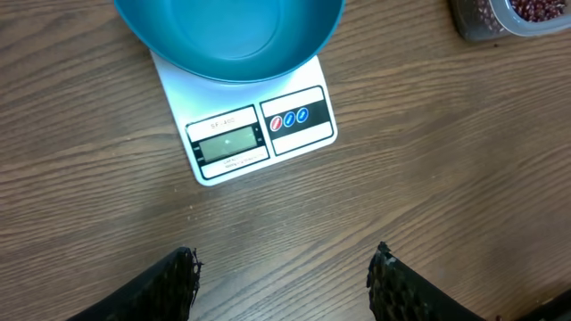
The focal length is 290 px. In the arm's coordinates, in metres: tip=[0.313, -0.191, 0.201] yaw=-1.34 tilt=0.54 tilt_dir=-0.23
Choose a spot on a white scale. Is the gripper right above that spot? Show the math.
White scale: at (254, 124)
Spot straight below the gripper: (233, 198)
Gap right in the image ≈ 0.018 m
Gap up in the image ≈ 0.074 m
Image right, in the arm's axes = (cos(yaw), sin(yaw)) = (cos(-1.34), sin(-1.34)) = (0.229, -0.973)
Image up, in the arm's axes = (-sin(yaw), cos(yaw)) = (0.973, 0.229)
Move = gap right × image right + gap up × image up = 0.018 × (0.229, -0.973) + 0.074 × (0.973, 0.229) = (0.076, -0.001) m
Goal = tip + move = (0.313, -0.191) + (0.076, -0.001) = (0.389, -0.192) m
Distance to move = √(0.076² + (-0.001)²) = 0.076 m
Lined up (within 0.02 m)? 0.076 ≥ 0.02, so no
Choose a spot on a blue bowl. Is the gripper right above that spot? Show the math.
Blue bowl: at (235, 40)
Spot straight below the gripper: (233, 198)
Gap right in the image ≈ -0.003 m
Gap up in the image ≈ 0.146 m
Image right, in the arm's axes = (cos(yaw), sin(yaw)) = (cos(-1.34), sin(-1.34)) = (0.229, -0.973)
Image up, in the arm's axes = (-sin(yaw), cos(yaw)) = (0.973, 0.229)
Move = gap right × image right + gap up × image up = -0.003 × (0.229, -0.973) + 0.146 × (0.973, 0.229) = (0.141, 0.036) m
Goal = tip + move = (0.313, -0.191) + (0.141, 0.036) = (0.454, -0.155) m
Distance to move = √(0.141² + 0.036²) = 0.146 m
Lined up (within 0.02 m)? 0.146 ≥ 0.02, so no
